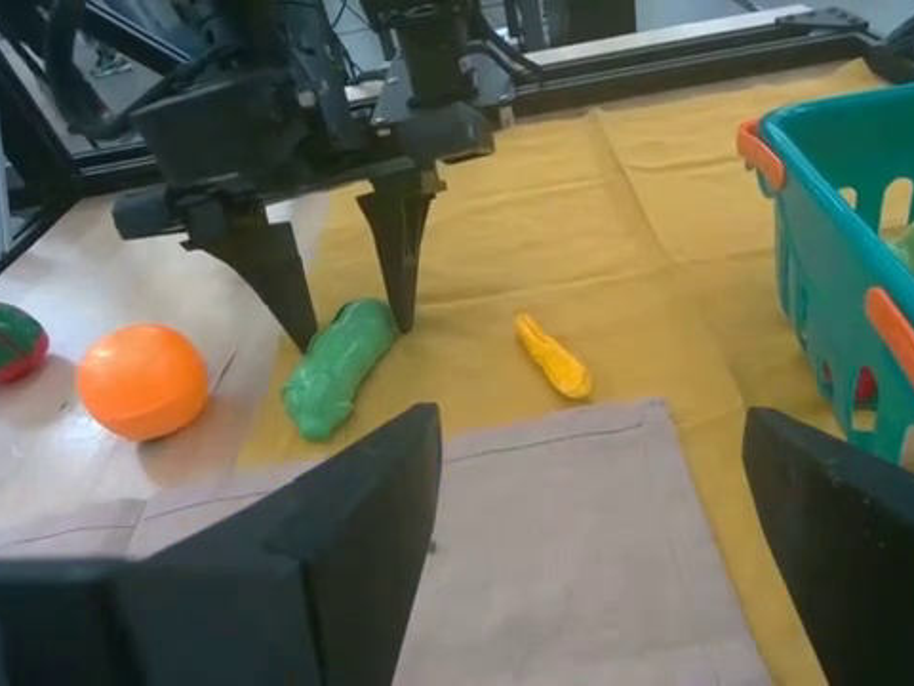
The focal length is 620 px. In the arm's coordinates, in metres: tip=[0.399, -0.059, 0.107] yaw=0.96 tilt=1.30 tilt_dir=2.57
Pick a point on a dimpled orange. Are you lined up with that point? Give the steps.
Dimpled orange: at (143, 370)
Going straight down, the gripper lands: below the picture
Offset right in the picture ≈ -0.204 m
Offset up in the picture ≈ 0.140 m
Picture right, in the arm's axes = (cos(yaw), sin(yaw)) = (cos(0.96), sin(0.96)) = (0.574, 0.819)
Picture up, in the arm's axes = (-sin(yaw), cos(yaw)) = (-0.819, 0.574)
Move = offset right × picture right + offset up × picture up = -0.204 × (0.574, 0.819) + 0.140 × (-0.819, 0.574) = (-0.232, -0.087) m
New position = tip + move = (0.399, -0.059) + (-0.232, -0.087) = (0.167, -0.146) m
Distance to move = √((-0.232)² + (-0.087)²) = 0.248 m
Lined up (within 0.02 m)? 0.248 ≥ 0.02, so no
